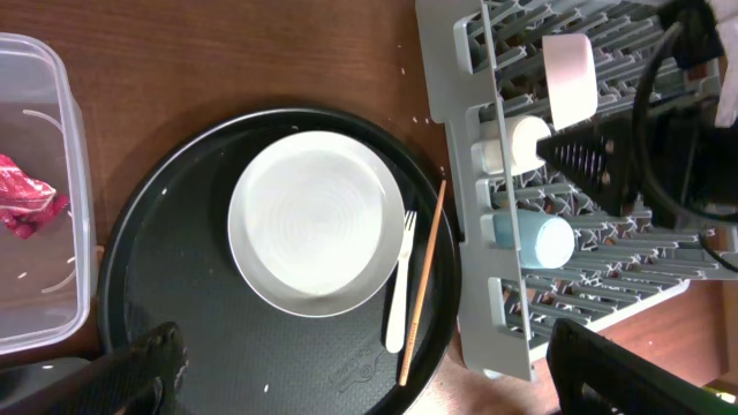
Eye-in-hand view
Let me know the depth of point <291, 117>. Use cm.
37.8
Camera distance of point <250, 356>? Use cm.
36.1
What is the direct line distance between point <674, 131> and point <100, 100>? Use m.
0.419
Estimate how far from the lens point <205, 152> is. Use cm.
34.7
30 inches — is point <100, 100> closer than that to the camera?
Yes.
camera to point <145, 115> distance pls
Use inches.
13.1
